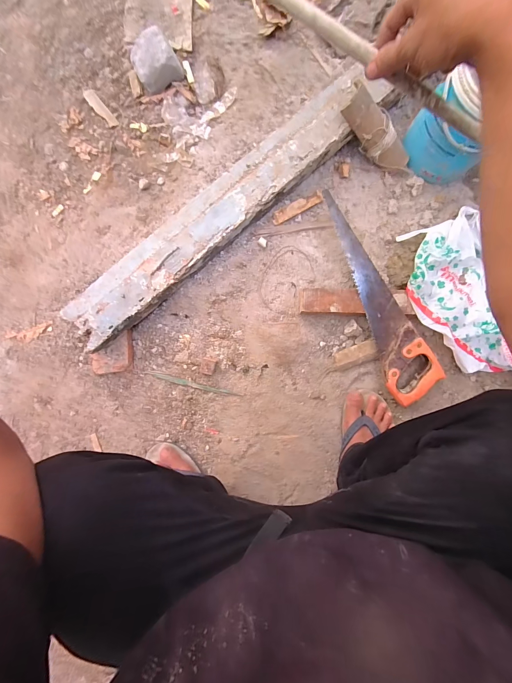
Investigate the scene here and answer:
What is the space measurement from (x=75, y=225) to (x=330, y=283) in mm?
591

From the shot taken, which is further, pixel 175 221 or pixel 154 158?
pixel 154 158

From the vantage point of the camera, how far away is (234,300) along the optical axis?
64.3 centimetres

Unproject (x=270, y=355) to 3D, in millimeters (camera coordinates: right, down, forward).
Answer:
(32, 30, 632)

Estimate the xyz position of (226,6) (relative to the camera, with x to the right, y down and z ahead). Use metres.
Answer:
(-0.071, -0.804, 0.715)

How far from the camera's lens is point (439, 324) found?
0.586 m

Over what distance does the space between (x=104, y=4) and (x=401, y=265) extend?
98.3cm

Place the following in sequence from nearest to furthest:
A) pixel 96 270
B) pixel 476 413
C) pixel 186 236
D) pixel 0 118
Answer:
pixel 476 413
pixel 186 236
pixel 96 270
pixel 0 118

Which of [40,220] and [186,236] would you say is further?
[40,220]

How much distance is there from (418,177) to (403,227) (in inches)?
5.14

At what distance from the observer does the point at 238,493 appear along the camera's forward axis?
0.610 meters

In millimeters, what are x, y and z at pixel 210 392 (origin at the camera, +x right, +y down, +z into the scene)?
(-99, 111, 645)

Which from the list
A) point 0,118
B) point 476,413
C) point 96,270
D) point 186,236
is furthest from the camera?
point 0,118

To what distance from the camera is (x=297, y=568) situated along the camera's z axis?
0.243 metres

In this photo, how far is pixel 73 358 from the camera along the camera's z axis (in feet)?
2.182

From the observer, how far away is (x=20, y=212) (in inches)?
27.48

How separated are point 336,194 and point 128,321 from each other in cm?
53.4

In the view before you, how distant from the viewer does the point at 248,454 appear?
62.4 centimetres

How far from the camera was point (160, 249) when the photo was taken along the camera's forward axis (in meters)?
0.599

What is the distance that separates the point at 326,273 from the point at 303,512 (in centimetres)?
46.2

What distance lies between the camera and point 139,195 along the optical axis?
68.9 centimetres

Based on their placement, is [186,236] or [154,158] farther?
[154,158]

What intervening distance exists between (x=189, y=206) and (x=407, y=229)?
482mm
